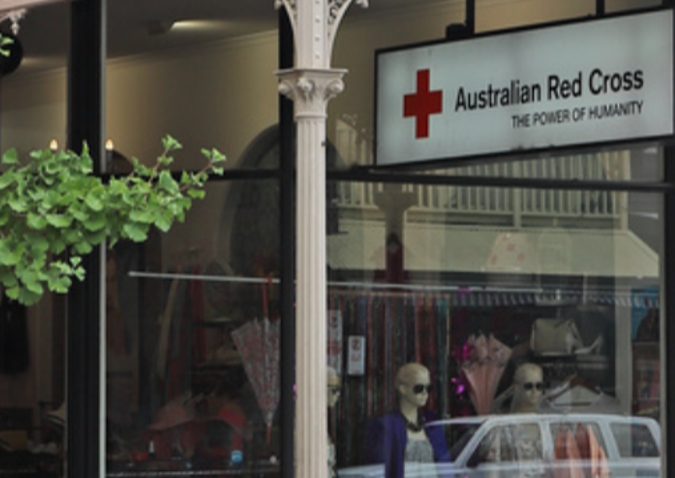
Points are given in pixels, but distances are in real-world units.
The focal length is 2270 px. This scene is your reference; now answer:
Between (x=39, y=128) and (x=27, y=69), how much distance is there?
35 cm

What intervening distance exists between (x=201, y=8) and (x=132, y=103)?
727mm

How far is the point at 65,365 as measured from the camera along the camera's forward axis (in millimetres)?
13784

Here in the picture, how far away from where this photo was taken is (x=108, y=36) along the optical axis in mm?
13378

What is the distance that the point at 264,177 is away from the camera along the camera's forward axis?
13.0 m

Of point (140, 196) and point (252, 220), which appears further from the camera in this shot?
point (252, 220)

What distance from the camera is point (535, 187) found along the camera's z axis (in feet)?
45.1

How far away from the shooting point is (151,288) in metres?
13.4

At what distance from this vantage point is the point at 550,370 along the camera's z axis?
45.2 ft

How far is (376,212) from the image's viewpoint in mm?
13305

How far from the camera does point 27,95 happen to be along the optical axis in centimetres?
1360

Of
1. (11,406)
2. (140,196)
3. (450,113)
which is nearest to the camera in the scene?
(140,196)

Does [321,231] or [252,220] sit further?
[252,220]

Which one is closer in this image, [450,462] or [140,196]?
[140,196]

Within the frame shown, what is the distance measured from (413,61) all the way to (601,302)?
226 cm

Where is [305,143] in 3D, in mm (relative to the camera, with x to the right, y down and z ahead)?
(-137, -413, 9799)

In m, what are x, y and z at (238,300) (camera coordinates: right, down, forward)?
(-0.57, 0.35, 13.16)

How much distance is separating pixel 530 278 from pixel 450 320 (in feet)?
2.07

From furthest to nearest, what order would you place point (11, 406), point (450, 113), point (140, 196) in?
point (11, 406) > point (450, 113) > point (140, 196)

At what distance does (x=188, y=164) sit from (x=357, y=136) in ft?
3.32

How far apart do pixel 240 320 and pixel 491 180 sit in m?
1.77

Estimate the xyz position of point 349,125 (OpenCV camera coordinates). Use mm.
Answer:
(70, -656, 13165)

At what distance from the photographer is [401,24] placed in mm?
13250
